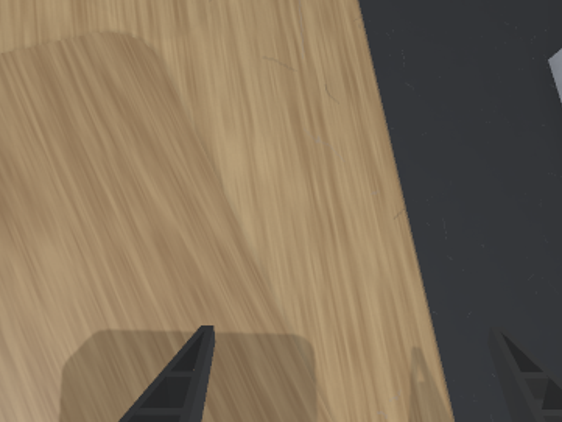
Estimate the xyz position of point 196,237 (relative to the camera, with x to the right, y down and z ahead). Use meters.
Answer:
(-0.028, 0.009, 0.215)

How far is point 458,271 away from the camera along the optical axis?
1244mm

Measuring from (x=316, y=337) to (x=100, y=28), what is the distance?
0.433 feet

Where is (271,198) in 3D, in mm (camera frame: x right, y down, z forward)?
(-3, -4, 229)

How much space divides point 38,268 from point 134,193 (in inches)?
1.49

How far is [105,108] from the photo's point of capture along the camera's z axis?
0.222 meters

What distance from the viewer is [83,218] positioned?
8.16 inches

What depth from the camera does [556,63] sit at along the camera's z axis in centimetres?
147.7

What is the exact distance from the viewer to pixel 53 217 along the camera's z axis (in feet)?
0.673

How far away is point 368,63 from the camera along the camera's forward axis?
0.261 m

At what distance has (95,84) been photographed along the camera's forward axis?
22.4cm

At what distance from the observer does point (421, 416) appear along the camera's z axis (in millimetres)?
217

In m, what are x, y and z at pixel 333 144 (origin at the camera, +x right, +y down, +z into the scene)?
(0.020, -0.025, 0.244)

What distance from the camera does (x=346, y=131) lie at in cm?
24.7
